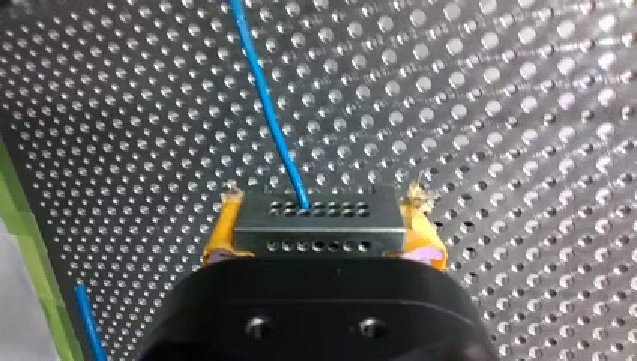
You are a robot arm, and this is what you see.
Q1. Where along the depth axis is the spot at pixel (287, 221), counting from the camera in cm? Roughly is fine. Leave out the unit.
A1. 11

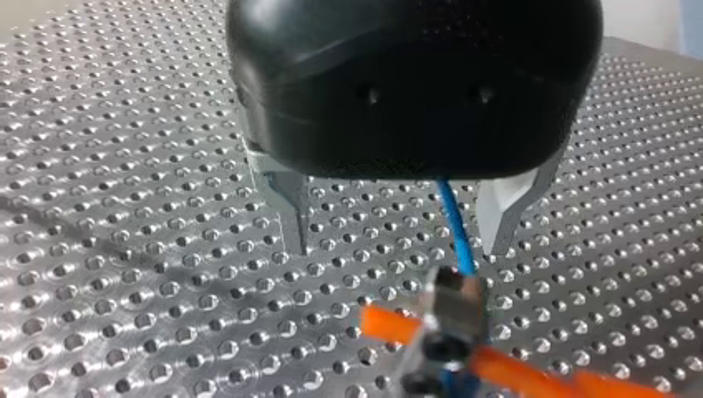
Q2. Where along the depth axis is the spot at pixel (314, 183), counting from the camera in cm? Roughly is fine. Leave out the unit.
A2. 32

